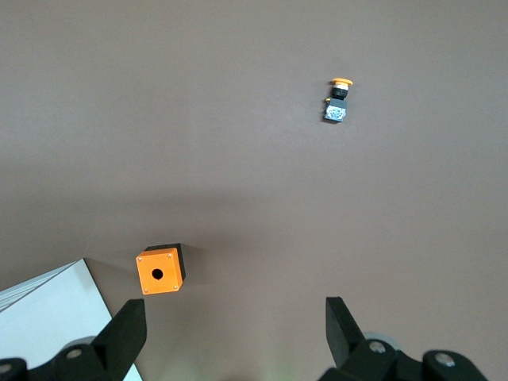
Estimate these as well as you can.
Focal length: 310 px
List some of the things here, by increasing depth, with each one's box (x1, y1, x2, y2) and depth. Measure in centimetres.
- small toy figure: [324, 78, 353, 122]; 57.5 cm
- orange black box: [136, 244, 186, 294]; 58.4 cm

